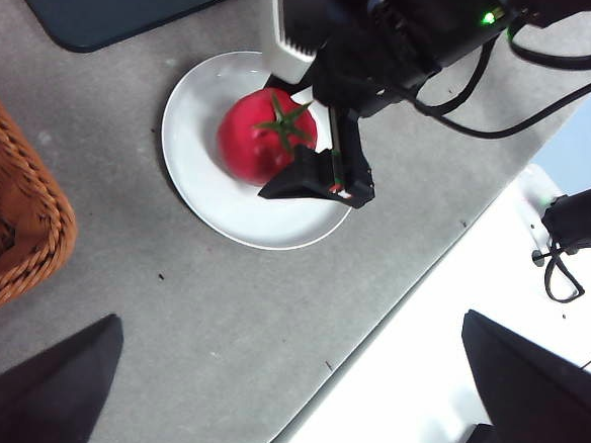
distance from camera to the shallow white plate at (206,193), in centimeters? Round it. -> 39 centimeters
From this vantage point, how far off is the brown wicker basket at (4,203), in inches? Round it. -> 12 inches
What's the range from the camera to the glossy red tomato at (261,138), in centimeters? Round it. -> 36 centimeters
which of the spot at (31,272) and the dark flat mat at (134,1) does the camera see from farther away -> The dark flat mat at (134,1)
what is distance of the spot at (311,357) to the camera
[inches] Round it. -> 15 inches
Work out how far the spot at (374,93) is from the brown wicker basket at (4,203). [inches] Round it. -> 10 inches
